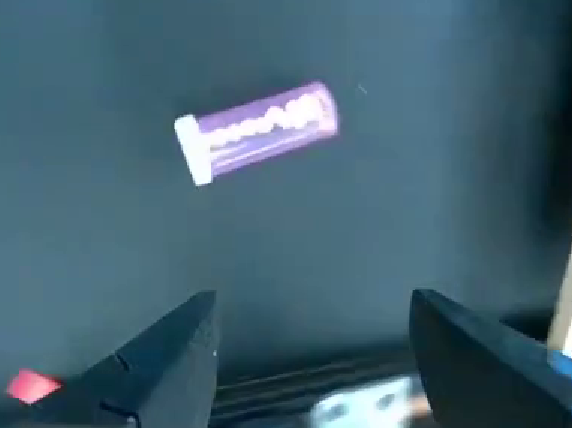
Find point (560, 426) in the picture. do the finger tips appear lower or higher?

Higher

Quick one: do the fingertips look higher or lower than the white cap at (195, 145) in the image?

Lower

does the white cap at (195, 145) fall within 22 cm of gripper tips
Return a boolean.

True

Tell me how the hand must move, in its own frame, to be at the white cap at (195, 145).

Left by 4.4 cm, then up by 2.2 cm, then forward by 9.5 cm

